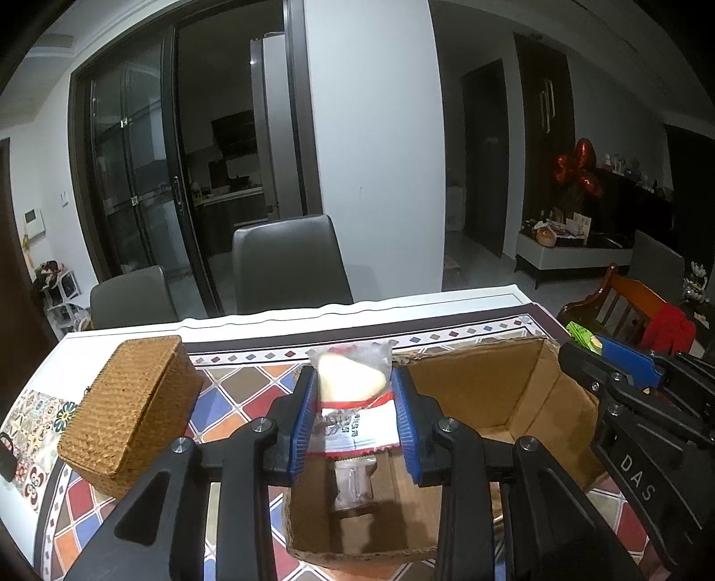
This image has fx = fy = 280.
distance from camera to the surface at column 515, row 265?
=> approx. 229cm
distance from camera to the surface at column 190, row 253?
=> approx. 133cm
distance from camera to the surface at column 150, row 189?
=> approx. 113cm
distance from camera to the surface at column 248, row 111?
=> approx. 251cm
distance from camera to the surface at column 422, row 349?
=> approx. 45cm
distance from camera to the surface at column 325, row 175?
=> approx. 113cm
